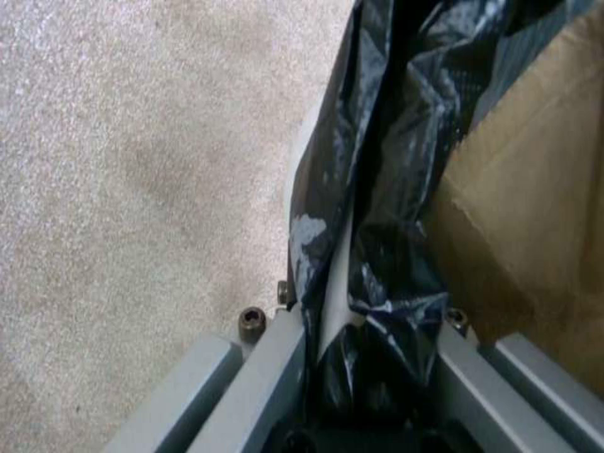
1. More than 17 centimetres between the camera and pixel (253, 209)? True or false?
true
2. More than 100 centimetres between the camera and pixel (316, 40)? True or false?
false
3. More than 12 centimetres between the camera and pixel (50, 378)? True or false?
true
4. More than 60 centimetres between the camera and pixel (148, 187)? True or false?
false
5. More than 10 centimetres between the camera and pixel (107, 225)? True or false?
true
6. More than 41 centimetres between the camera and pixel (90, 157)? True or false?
false
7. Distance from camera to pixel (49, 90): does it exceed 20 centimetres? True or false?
true
